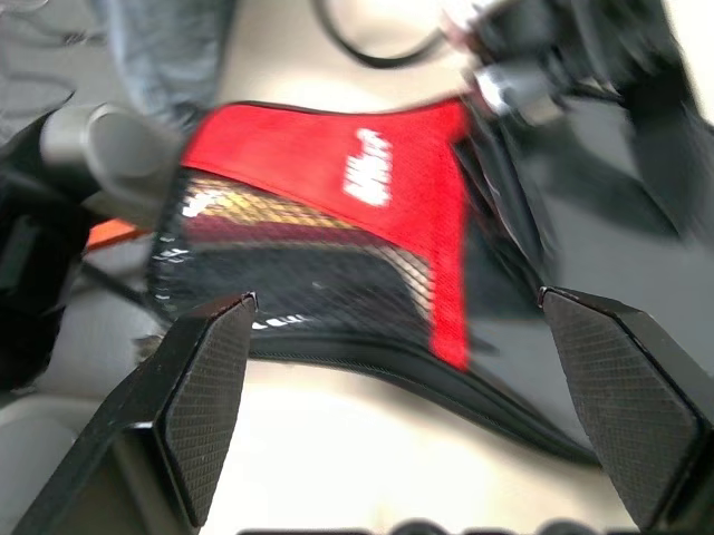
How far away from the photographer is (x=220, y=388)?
0.261 ft

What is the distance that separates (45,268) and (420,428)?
26.5 cm

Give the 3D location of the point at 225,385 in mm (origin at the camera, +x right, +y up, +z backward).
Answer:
(-24, -22, -84)

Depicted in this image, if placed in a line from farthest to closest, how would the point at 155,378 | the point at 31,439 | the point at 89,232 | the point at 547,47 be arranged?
1. the point at 89,232
2. the point at 31,439
3. the point at 547,47
4. the point at 155,378

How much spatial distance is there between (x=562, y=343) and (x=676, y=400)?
3.4 centimetres

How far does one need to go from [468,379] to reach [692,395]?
117 millimetres

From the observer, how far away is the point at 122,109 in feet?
1.14

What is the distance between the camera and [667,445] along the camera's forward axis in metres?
0.06

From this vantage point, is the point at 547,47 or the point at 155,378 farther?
the point at 547,47

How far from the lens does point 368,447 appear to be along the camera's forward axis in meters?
0.20

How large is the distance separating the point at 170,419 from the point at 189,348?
13mm

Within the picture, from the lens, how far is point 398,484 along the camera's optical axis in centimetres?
19.4

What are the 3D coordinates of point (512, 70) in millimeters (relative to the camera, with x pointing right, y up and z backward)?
(61, 75, -166)

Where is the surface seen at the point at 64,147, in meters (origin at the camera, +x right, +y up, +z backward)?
(-0.209, 0.087, -0.318)

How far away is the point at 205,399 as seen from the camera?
73mm

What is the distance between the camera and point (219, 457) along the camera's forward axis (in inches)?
3.09

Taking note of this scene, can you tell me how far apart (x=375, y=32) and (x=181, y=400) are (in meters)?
0.28

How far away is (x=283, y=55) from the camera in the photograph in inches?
10.80

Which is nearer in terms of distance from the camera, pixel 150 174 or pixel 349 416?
pixel 349 416

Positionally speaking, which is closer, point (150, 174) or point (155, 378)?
point (155, 378)

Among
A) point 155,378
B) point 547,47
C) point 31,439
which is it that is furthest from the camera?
point 31,439

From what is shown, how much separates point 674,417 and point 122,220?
39.9 centimetres

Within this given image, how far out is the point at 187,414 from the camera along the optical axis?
66 mm
